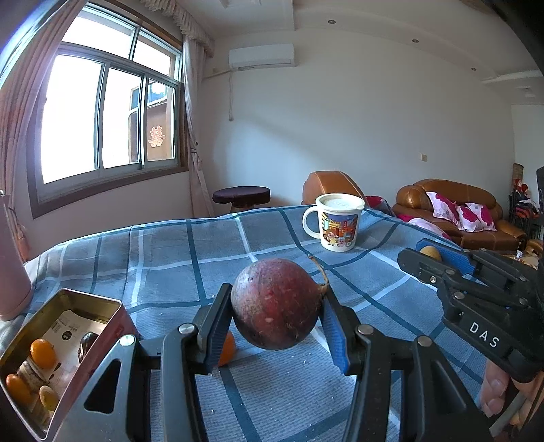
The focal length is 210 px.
Operator: am i right that the dark red round fruit is further from camera than the surface at column 164, row 179
Write unknown for anything that's not in the picture.
Robot: no
Operator: Distance between the surface at column 110, row 279 and the surface at column 291, row 350 please
Use m. Number only.
Robot: 0.32
